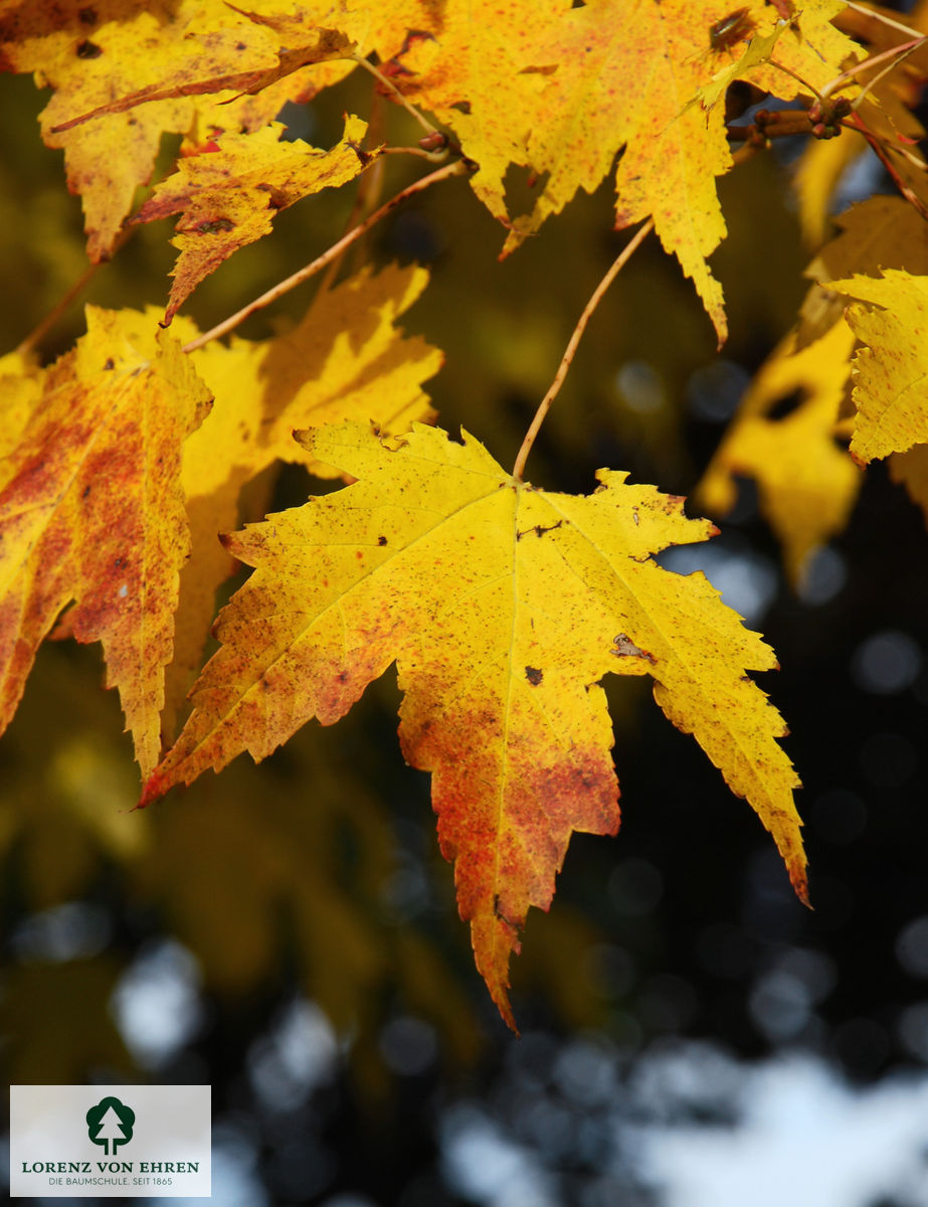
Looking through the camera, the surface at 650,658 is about 20.3 centimeters away.
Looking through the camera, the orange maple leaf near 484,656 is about 20.7 centimeters away.
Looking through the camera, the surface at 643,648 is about 20.4 centimeters away.
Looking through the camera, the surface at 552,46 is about 22.6 centimeters away.
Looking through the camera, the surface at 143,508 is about 21.9 centimeters away.
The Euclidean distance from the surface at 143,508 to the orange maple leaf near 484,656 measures 5.7 centimeters.
